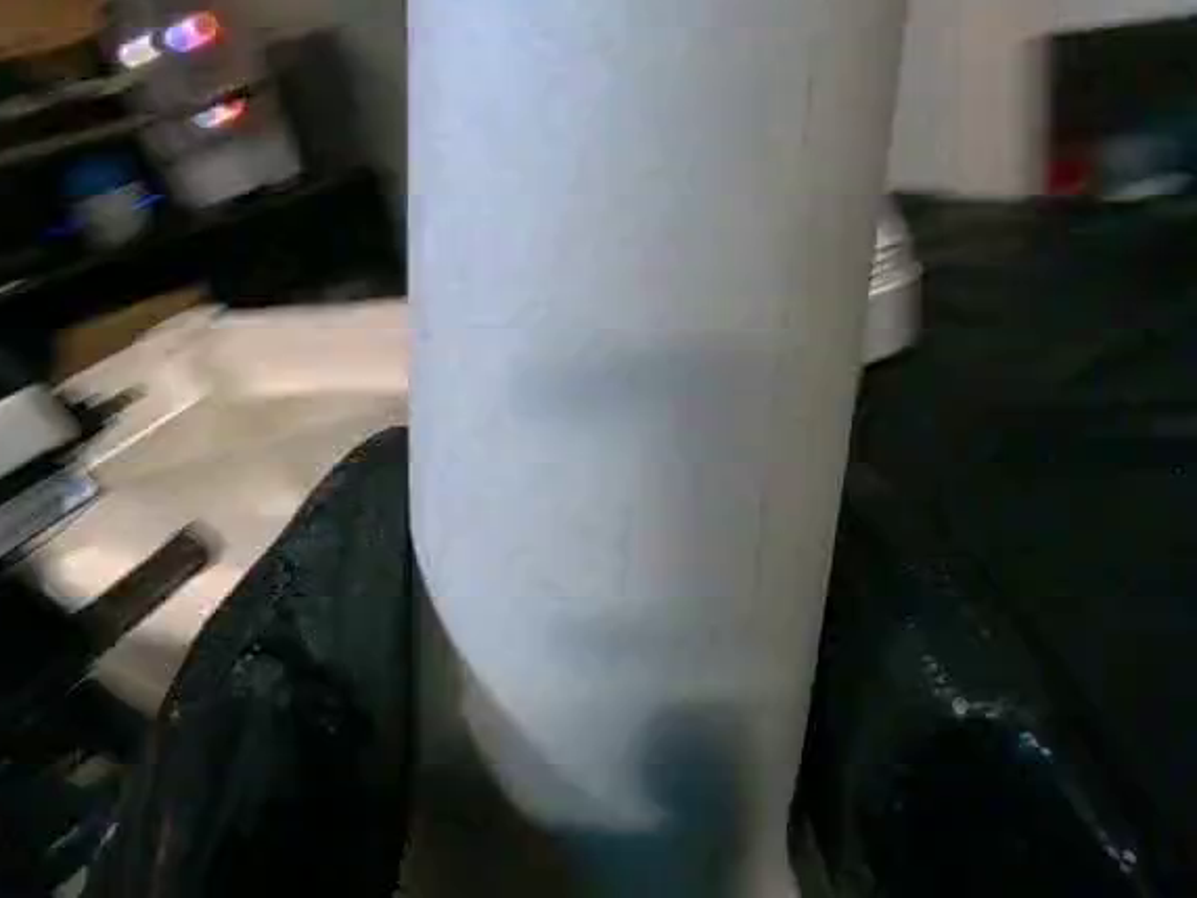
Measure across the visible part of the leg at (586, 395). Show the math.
Physical size ≈ 3.7 cm
Edge pixels: (411, 395), (852, 395)
Apparent size = 852 − 411 = 441 px
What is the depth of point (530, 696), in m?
0.068
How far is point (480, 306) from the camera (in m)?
0.063
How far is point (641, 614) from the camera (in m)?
0.064
